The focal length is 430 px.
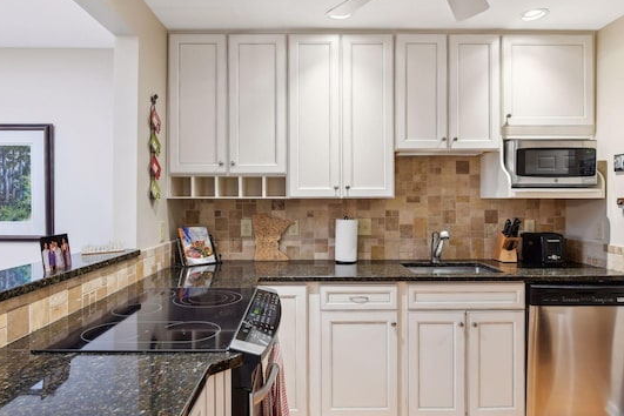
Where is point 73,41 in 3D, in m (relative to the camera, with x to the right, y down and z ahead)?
(-1.61, -1.12, 2.90)

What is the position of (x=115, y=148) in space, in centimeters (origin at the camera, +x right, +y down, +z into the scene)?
(-98, -30, 216)

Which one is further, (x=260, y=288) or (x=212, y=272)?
(x=212, y=272)

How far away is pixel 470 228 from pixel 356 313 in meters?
1.13

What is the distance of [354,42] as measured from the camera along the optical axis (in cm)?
262

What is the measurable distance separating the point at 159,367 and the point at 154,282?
1183mm

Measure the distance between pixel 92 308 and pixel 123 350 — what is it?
0.60 m

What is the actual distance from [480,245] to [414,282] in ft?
2.89

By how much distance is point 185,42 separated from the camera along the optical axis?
8.59 feet

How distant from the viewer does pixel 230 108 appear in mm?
2611

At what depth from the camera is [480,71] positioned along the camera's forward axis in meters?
2.63

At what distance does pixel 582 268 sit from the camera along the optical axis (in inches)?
101

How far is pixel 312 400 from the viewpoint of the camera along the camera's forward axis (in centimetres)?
237

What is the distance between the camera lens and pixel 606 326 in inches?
91.7

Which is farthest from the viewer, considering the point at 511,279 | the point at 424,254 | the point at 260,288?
the point at 424,254

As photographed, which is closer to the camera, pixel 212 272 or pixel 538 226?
pixel 212 272

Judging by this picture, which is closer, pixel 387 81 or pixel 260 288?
pixel 260 288

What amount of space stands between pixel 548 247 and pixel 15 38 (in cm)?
367

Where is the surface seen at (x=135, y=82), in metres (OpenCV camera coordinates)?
(-0.89, -0.63, 2.16)

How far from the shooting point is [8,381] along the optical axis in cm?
98

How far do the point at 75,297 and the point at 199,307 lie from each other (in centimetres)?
45

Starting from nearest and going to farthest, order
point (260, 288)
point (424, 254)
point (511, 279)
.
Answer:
point (260, 288)
point (511, 279)
point (424, 254)

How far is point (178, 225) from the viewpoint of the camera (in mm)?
2889
